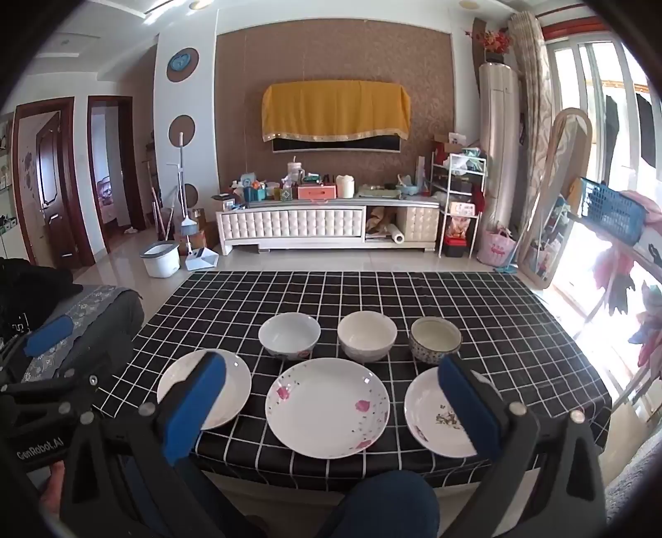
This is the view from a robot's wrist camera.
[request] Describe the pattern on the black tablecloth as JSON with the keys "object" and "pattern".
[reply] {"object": "tablecloth", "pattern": "white grid lines"}
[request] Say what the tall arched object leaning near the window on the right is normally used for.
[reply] Looking at your reflection
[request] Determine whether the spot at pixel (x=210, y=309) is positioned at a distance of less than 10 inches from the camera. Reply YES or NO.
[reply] NO.
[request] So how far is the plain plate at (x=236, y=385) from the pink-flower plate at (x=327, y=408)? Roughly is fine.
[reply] Approx. 6 inches.
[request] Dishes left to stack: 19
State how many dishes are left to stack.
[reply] 19 dishes
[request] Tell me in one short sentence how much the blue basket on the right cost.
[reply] I can't tell the blue basket's price from the photo.
